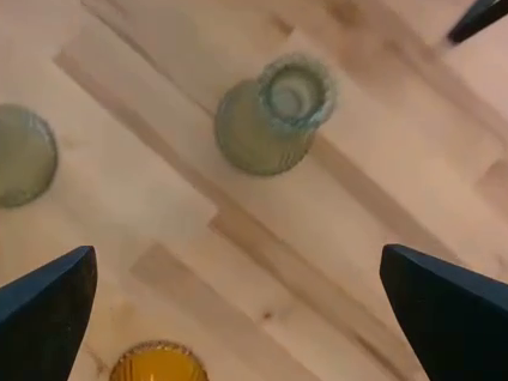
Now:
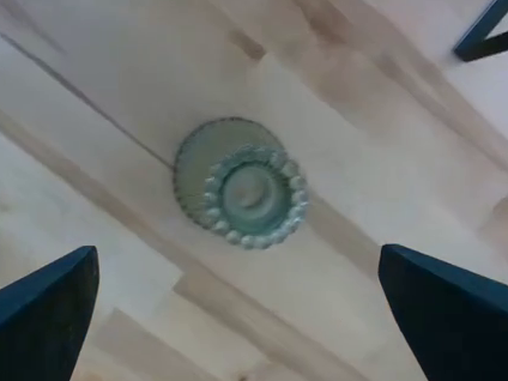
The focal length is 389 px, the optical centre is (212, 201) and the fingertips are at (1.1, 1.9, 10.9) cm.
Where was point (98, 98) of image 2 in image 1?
[159, 59]
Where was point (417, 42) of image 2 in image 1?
[418, 31]
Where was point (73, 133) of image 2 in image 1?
[135, 85]
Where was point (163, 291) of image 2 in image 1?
[199, 226]
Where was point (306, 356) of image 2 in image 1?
[325, 296]
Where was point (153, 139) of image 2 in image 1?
[201, 94]
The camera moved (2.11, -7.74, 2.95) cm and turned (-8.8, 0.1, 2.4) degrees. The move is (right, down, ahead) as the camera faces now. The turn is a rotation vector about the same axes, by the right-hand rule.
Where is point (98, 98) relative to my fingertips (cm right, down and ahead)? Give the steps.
Match in image 1: (159, 59)
Lens distortion: small
Corrected for the turn = (159, 59) rotated by (8.8, -0.1, -2.4) degrees = (147, -11)
Shift in y = -11 - 98 = -109 px
Pixels from centre = -11 - 201 = -212 px
Depth = (focal length * move down - pixels from centre * move ahead) / shift = (389 * (-7.74) - (-212) * 2.95) / (-109) = (-3010.86 - (-625.4)) / (-109) = -2385.46 / (-109) = 21.9 cm
Right of the camera = (x - centre x) * depth / focal length = (98 - 212) * 21.9 / 389 = -6.4 cm
Down from the camera = (y - centre y) * depth / focal length = (98 - 201) * 21.9 / 389 = -5.8 cm
From the fingertips = (right, down, depth) - fingertips = (-6.4, -5.8, 21.9) - (1.1, 1.9, 10.9) = (-7.5, -7.7, 11.0) cm
Would the fingertips close on that exact spot? no
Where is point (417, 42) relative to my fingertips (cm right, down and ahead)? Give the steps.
Match in image 1: (418, 31)
Lens distortion: small
Corrected for the turn = (418, 31) rotated by (8.8, -0.1, -2.4) degrees = (426, -55)
Shift in y = -55 - 42 = -97 px
Pixels from centre = -55 - 201 = -256 px
Depth = (focal length * move down - pixels from centre * move ahead) / shift = (389 * (-7.74) - (-256) * 2.95) / (-97) = (-3010.86 - (-755.2)) / (-97) = -2255.66 / (-97) = 23.3 cm
Right of the camera ≈ 12.5 cm
Down from the camera ≈ -9.6 cm
From the fingertips = (right, down, depth) - fingertips = (12.5, -9.6, 23.3) - (1.1, 1.9, 10.9) = (11.4, -11.5, 12.4) cm
Would the fingertips close on that exact spot? no
